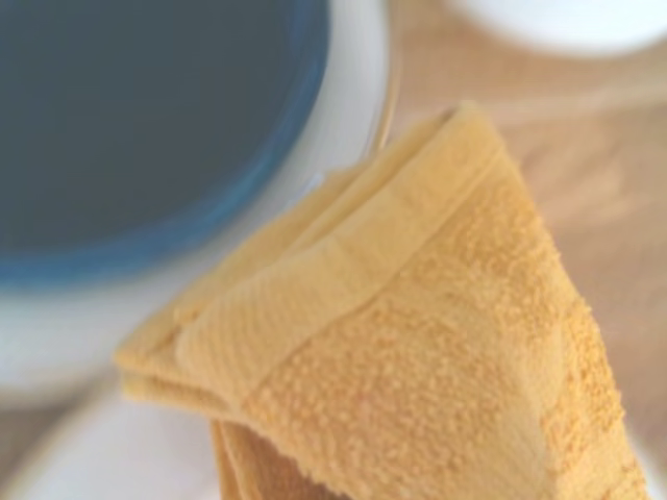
Input: Who is nearer to the camera, pixel [231, 44] or pixel [26, 255]?
Output: pixel [26, 255]
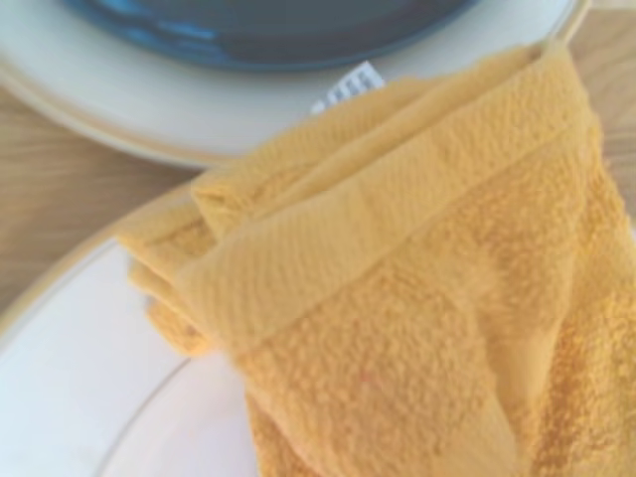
Input: Who is nearer to the camera, pixel [54, 429] or pixel [82, 196]?
Output: pixel [54, 429]
